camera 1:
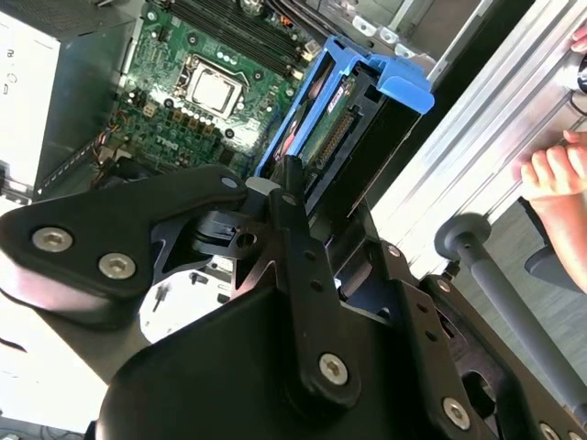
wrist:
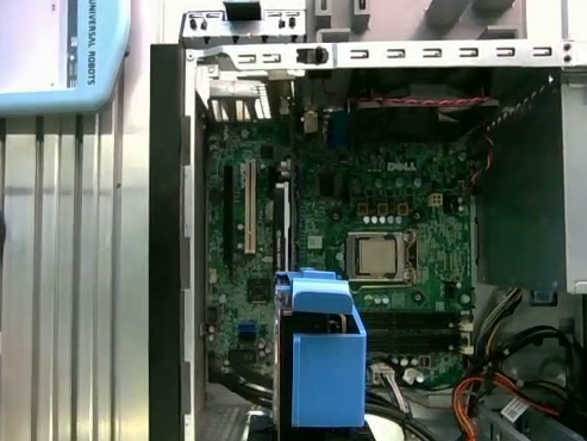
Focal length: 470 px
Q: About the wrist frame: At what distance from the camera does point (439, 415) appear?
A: about 42.2 cm
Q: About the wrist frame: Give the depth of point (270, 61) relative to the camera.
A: about 29.2 cm
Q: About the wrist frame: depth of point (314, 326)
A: about 13.1 cm
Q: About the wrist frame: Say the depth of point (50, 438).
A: about 43.8 cm
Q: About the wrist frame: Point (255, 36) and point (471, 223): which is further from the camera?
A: point (471, 223)
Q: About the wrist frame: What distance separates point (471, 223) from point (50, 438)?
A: about 45.4 cm
